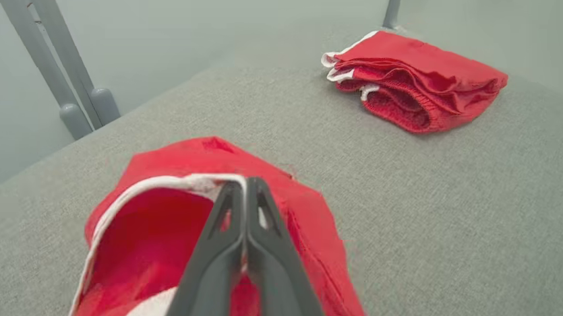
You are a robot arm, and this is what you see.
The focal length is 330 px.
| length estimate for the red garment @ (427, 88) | 19 centimeters |
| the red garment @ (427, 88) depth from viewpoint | 33 centimeters |
